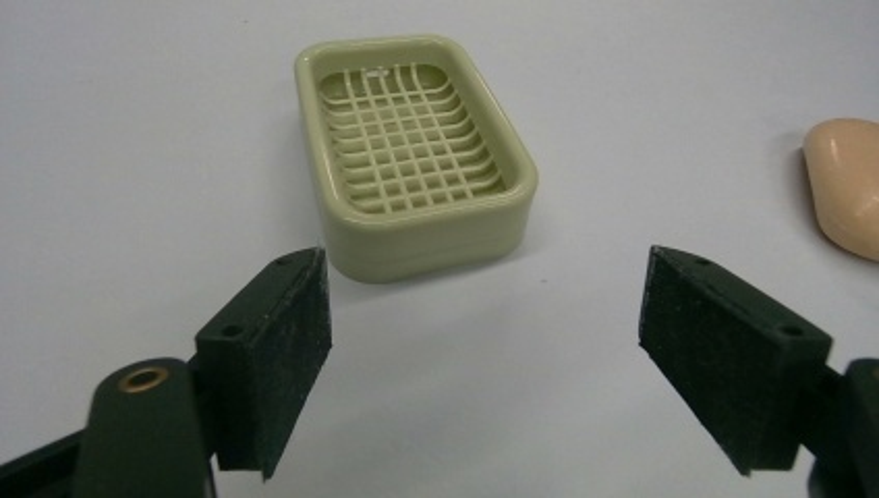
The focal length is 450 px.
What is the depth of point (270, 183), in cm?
20.5
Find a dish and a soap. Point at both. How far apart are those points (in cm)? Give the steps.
Dish: at (415, 152), depth ≈ 20.4 cm
Soap: at (844, 187), depth ≈ 20.7 cm
Offset across the image ≈ 19.9 cm
Depth offset = 20.7 − 20.4 = 0.3 cm
Straight-line distance = √(offset across the image² + depth offset²) = √(19.9² + 0.3²) = 19.9 cm
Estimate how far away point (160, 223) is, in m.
0.187
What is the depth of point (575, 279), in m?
0.187
